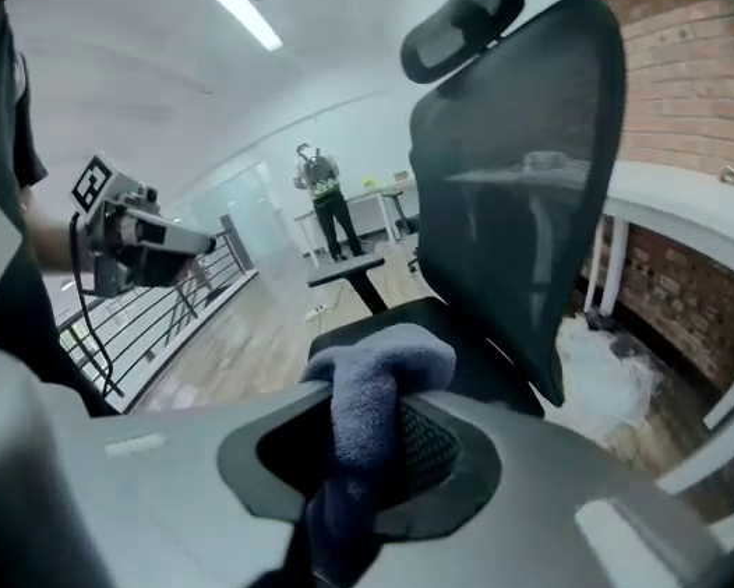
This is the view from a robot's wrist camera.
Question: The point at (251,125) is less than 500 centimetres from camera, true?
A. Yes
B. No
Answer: A

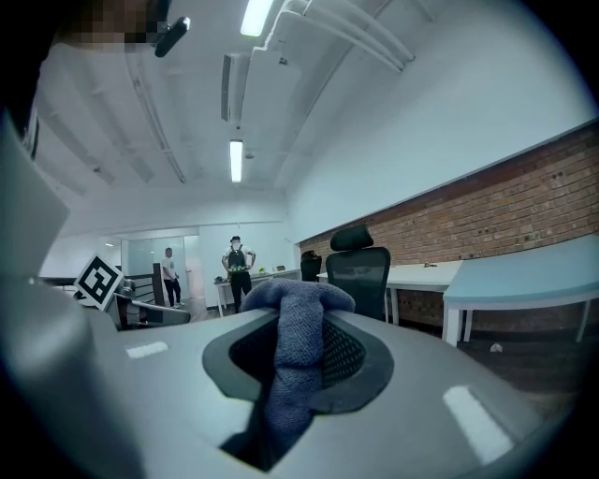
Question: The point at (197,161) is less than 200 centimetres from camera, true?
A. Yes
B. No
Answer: B

